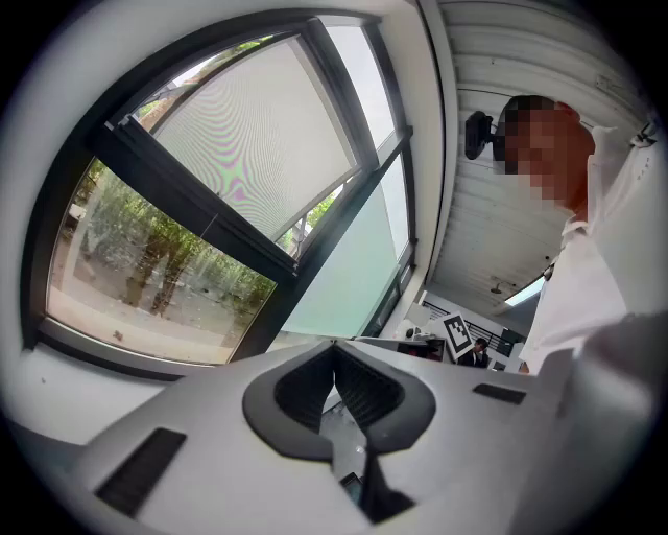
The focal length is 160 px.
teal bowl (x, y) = Not in frame
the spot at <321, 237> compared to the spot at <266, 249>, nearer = The spot at <266, 249>
